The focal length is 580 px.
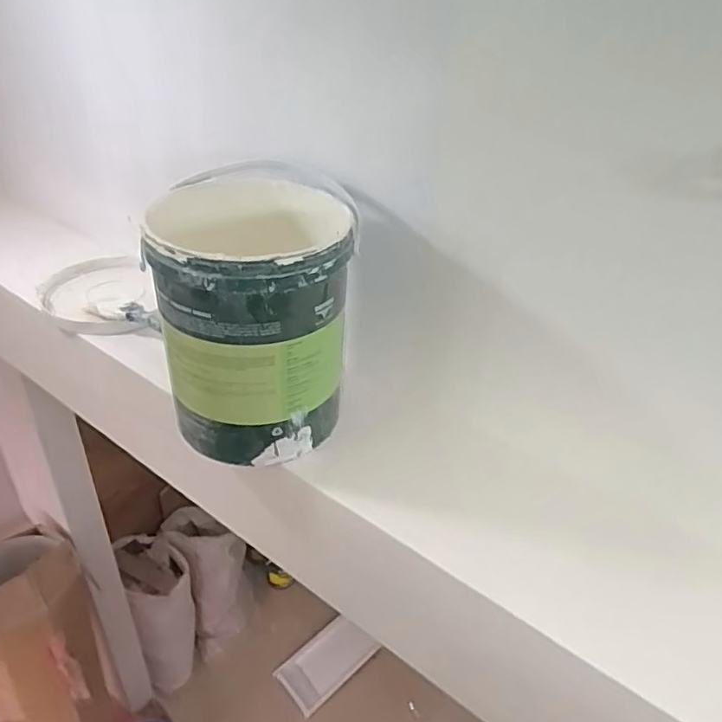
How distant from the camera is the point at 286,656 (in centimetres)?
259.7

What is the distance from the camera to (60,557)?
62.16 inches

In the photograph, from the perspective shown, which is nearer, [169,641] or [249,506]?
[249,506]

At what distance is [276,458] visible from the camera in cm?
52.9

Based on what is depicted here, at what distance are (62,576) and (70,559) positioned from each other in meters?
0.05

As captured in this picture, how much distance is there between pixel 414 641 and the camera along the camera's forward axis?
0.57 metres

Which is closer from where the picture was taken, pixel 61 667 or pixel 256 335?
pixel 256 335

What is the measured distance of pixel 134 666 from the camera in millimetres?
2312

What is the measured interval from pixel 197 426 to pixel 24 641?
4.733 feet

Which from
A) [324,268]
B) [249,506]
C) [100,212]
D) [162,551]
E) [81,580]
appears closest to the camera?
[324,268]

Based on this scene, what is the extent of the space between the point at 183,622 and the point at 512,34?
2.37 metres

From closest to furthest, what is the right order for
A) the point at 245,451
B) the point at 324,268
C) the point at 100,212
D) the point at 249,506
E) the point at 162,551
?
the point at 324,268 < the point at 245,451 < the point at 249,506 < the point at 100,212 < the point at 162,551

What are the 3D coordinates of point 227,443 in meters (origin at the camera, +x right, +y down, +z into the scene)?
(-0.119, 0.073, 0.513)

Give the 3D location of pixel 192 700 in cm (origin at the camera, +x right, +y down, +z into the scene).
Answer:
(-71.2, 143.5, 245.5)

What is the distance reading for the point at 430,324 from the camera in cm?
58.5

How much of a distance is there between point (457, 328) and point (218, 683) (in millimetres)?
2505

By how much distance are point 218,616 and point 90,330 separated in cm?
219.3

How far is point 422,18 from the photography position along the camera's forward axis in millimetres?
518

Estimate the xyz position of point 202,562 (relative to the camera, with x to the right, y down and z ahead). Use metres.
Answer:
(-0.642, 0.812, 2.337)

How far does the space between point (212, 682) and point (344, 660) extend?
1.902ft

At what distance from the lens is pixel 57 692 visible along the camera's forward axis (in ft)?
5.94

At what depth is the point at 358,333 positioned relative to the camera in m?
0.61
